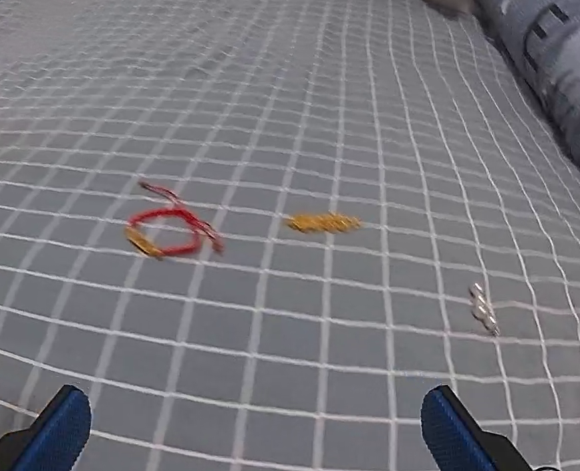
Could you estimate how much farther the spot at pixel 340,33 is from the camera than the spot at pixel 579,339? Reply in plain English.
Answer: Around 19.5 in deeper.
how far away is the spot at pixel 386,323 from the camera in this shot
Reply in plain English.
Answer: 11.9 in or so.
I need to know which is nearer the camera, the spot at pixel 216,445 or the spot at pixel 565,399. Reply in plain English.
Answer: The spot at pixel 216,445 is the nearer one.
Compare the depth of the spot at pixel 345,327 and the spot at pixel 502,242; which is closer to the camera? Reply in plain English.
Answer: Should be the spot at pixel 345,327.
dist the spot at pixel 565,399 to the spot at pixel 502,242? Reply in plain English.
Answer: About 6.9 in, straight-line.
